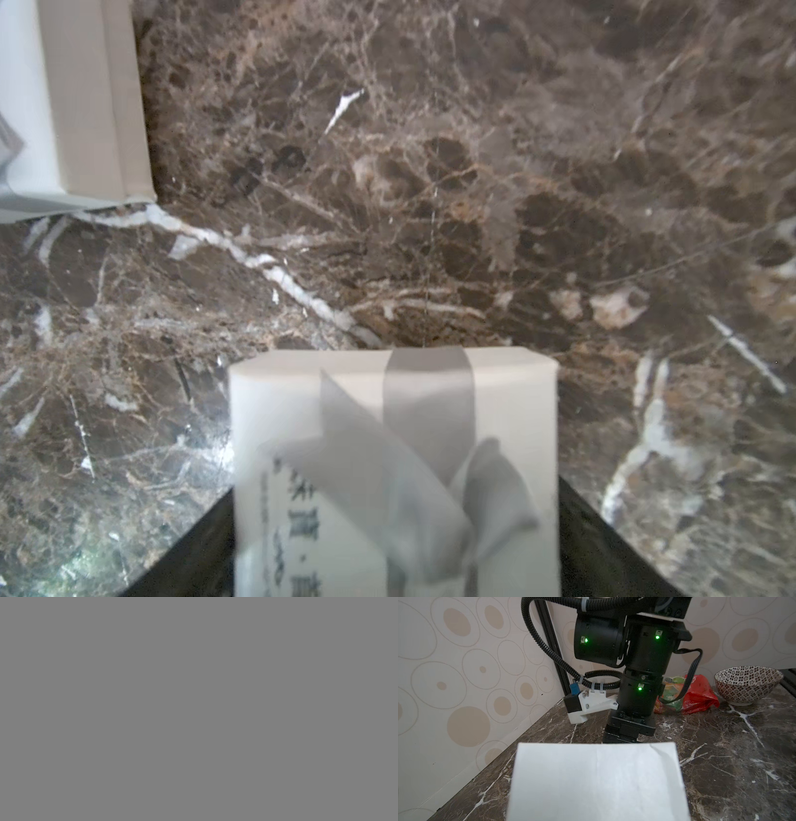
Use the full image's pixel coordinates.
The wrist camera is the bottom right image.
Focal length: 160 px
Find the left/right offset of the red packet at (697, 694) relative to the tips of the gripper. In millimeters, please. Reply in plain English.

The off-center distance of the red packet at (697, 694) from the gripper centerline is 248 millimeters right.

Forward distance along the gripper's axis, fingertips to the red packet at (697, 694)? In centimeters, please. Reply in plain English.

Depth-wise, along the approach, the red packet at (697, 694) lies in front of the fingers by 32 centimeters.

